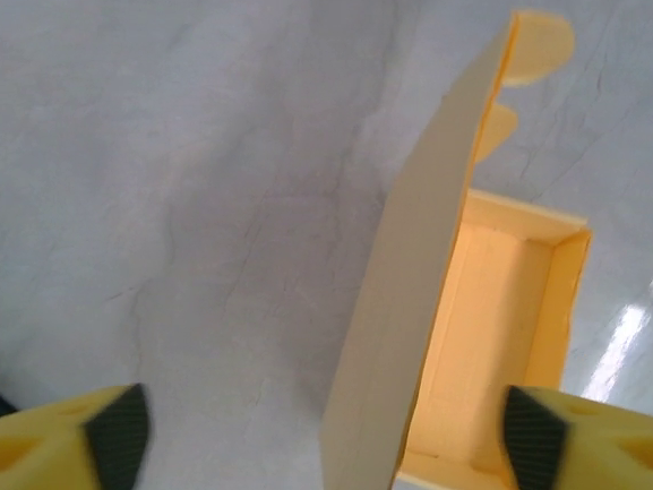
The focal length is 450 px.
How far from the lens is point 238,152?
0.30 metres

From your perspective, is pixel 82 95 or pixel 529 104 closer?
pixel 529 104

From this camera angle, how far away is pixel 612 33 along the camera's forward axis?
298 millimetres

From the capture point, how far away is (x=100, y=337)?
0.936 ft

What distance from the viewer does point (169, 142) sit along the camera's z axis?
1.007 feet

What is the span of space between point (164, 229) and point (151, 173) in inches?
1.62

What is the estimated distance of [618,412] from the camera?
2.98 inches

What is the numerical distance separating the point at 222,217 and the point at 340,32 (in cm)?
15.5

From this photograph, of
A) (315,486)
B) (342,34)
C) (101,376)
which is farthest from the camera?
(342,34)

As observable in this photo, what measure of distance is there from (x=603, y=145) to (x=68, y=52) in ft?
1.25

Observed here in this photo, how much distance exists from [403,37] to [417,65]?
0.075 ft

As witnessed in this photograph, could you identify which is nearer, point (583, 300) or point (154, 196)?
point (583, 300)

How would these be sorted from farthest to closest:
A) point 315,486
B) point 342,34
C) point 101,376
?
point 342,34 > point 101,376 > point 315,486

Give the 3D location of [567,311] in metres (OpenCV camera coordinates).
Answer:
(0.130, 0.036, 0.240)

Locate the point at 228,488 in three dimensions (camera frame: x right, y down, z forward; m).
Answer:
(-0.059, 0.145, 0.263)

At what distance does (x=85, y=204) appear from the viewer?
30.3cm

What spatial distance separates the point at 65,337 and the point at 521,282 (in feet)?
0.96

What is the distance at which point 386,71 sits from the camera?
30.4 centimetres

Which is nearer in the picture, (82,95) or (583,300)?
(583,300)

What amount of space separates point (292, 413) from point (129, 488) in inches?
7.57

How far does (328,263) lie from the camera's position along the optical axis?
11.16 inches

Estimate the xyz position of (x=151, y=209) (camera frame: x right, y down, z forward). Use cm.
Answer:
(-11.9, -2.4, 29.9)

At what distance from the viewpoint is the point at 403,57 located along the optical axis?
1.003 feet
